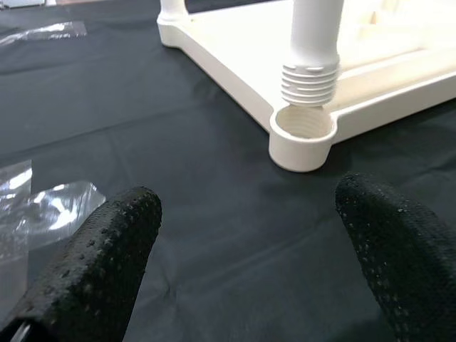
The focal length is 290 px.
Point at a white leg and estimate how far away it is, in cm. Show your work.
Position in the image: (309, 78)
Endpoints: (290, 50), (337, 54)
Size in pixels = √((337 - 290)² + (54 - 50)²) = 47 px
Real size ≈ 3.5 cm
Distance from the camera = focal length × real size / size in pixels = 290 × 3.5 / 47 = 21.6 cm
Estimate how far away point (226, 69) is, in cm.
32.3
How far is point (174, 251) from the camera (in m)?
0.188
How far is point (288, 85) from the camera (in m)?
0.232
